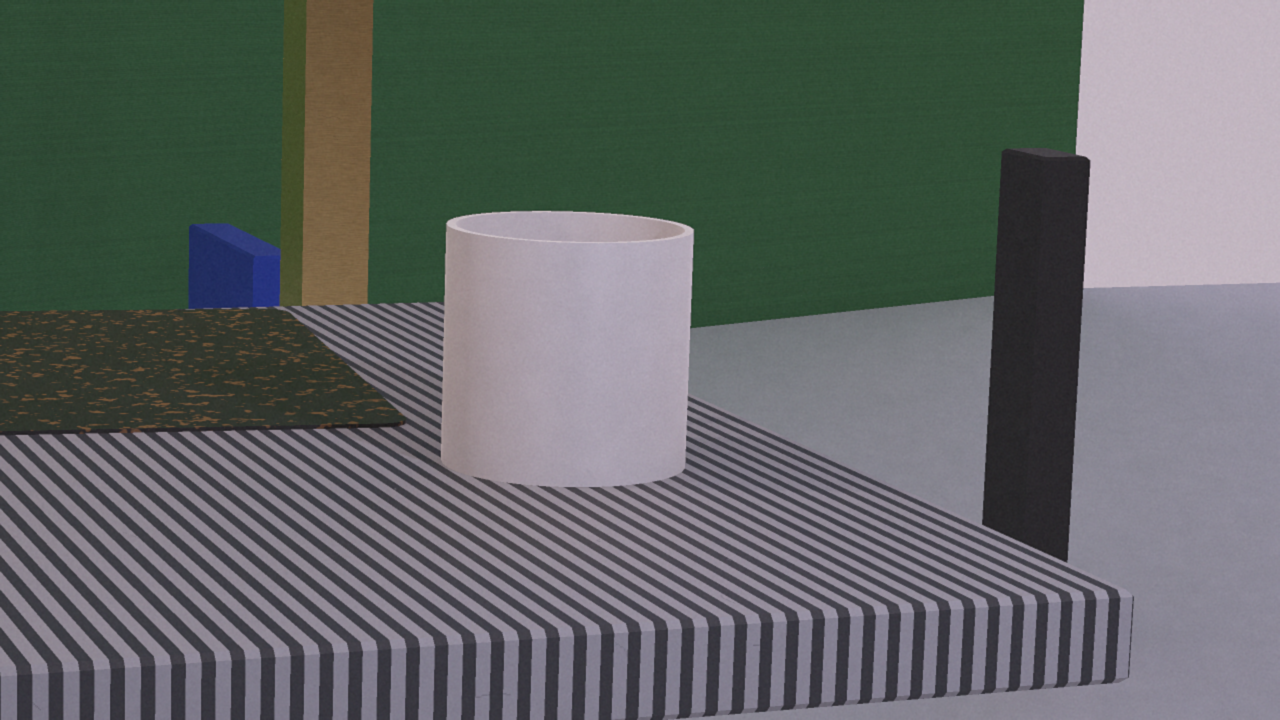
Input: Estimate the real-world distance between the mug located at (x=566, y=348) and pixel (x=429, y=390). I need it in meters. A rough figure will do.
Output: 0.19
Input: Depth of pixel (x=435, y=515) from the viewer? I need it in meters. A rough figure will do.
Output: 1.00
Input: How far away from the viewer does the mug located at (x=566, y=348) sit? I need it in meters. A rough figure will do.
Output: 1.04
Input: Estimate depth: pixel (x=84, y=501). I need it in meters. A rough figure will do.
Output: 1.00
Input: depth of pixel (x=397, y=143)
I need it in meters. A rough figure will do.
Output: 5.37
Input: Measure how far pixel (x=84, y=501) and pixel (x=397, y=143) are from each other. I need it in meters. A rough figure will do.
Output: 4.39
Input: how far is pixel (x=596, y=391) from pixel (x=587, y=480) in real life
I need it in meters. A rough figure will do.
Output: 0.03
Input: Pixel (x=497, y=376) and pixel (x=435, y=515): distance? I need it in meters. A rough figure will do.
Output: 0.07
